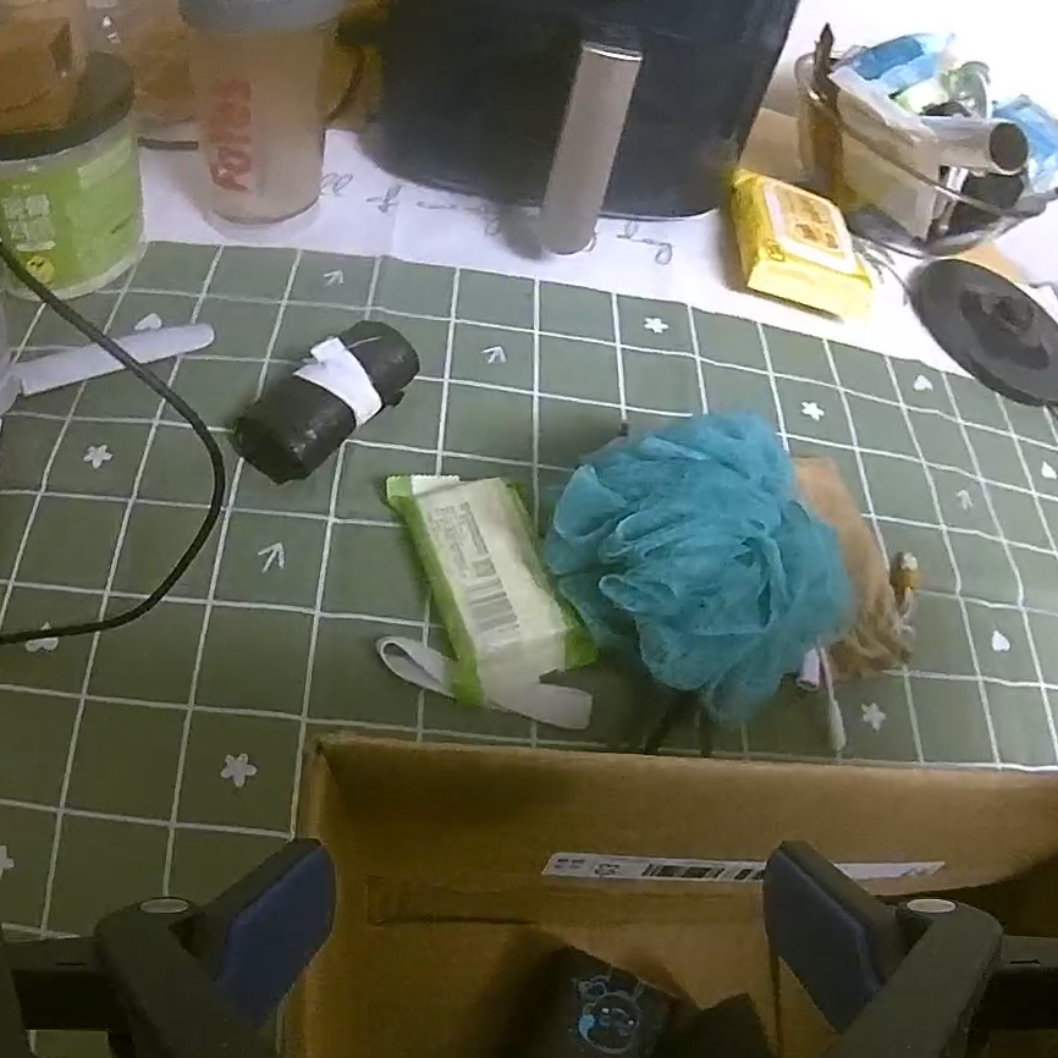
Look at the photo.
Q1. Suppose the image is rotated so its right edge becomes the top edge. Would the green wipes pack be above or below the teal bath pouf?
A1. Below.

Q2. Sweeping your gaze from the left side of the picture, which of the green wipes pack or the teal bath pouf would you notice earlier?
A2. The green wipes pack.

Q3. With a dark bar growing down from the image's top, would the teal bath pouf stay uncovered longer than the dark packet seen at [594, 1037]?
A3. No.

